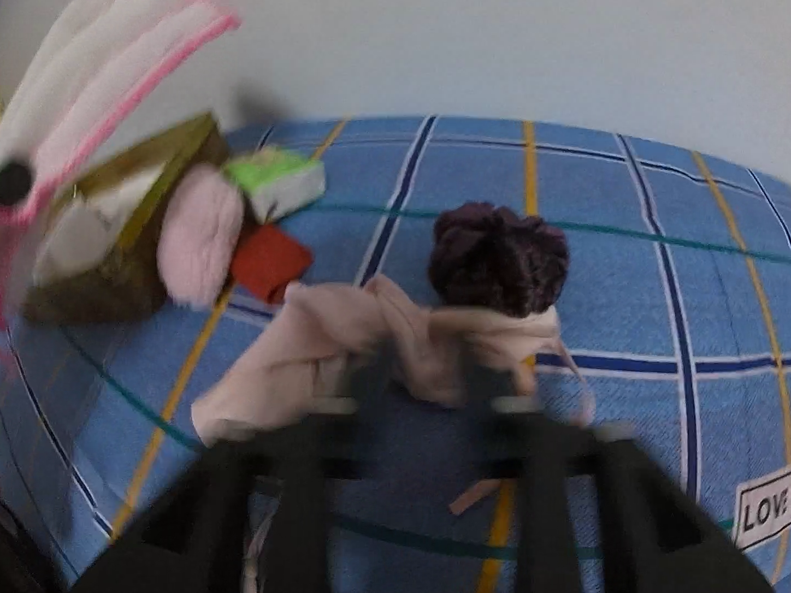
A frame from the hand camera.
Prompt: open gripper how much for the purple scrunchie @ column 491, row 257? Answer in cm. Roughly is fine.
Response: approximately 6cm

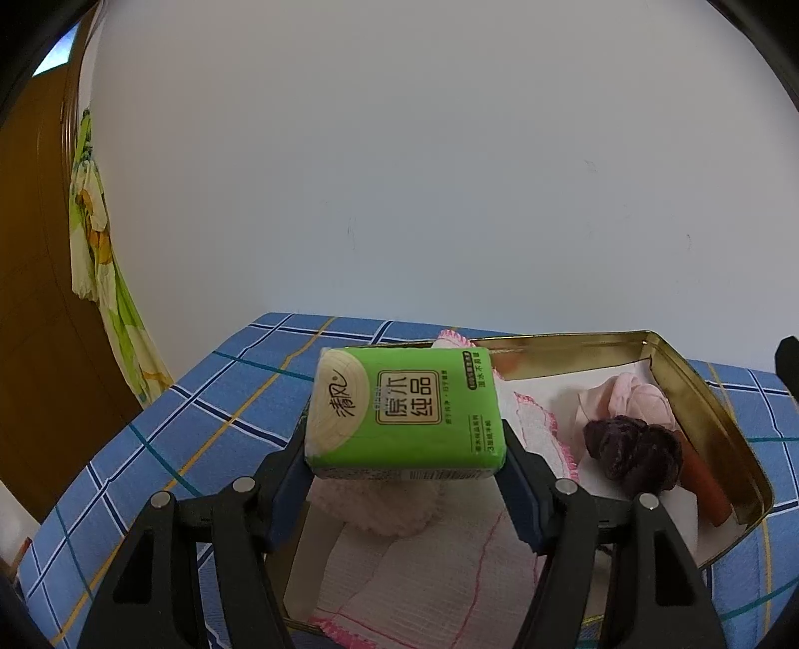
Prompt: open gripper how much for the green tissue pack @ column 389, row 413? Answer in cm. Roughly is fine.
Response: approximately 6cm

